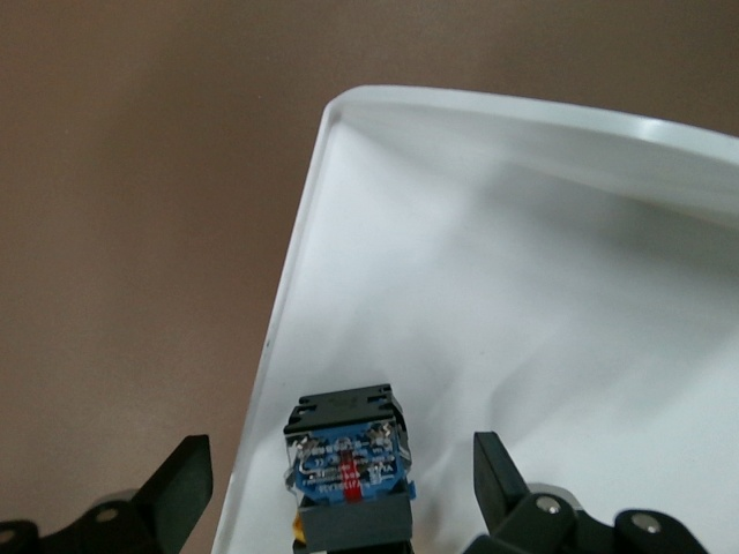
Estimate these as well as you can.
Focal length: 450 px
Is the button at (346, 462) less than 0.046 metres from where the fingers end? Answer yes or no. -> Yes
